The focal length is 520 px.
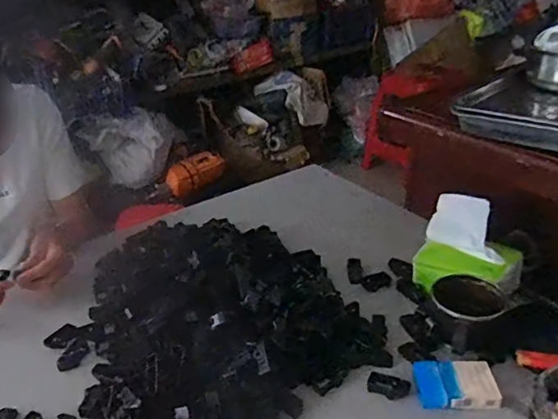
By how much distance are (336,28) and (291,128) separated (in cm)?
53.9

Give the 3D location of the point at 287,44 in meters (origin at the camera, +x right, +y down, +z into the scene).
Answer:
(0.031, -0.692, 2.231)

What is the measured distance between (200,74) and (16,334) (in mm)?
1507

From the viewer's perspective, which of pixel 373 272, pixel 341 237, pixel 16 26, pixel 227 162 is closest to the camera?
pixel 373 272

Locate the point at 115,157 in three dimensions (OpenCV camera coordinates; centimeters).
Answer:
(-58.4, -18.4, 182.2)

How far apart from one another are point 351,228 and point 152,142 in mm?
1066

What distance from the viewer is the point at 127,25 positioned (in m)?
1.88

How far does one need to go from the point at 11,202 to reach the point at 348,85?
5.938 ft

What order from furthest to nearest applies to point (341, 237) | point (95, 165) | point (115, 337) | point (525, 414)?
point (95, 165)
point (341, 237)
point (115, 337)
point (525, 414)

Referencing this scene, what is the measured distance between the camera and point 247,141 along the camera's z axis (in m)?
2.19

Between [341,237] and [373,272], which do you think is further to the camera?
[341,237]

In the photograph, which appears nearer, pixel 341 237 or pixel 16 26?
pixel 341 237

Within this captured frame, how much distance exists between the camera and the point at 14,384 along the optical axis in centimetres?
66.2

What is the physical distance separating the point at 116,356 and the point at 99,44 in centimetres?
138.5

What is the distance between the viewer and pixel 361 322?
2.362 feet

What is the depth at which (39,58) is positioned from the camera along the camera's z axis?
1.63 metres

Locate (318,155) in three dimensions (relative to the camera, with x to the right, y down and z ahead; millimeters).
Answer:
(168, -234, 2294)

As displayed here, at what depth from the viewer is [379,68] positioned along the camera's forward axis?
2.60 meters

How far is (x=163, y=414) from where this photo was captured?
0.58 meters

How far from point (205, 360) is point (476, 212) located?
0.43m

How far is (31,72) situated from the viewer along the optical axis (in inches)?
64.18

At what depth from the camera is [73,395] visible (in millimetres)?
636

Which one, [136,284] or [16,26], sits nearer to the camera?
[136,284]
